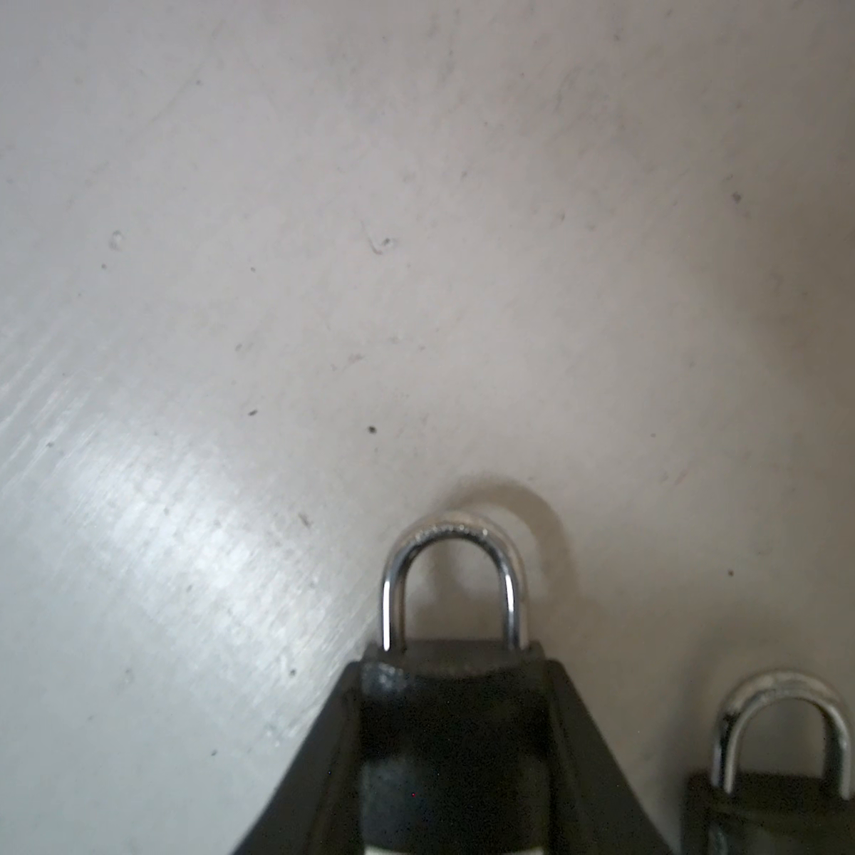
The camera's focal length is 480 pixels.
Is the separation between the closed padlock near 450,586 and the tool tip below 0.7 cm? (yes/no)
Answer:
No
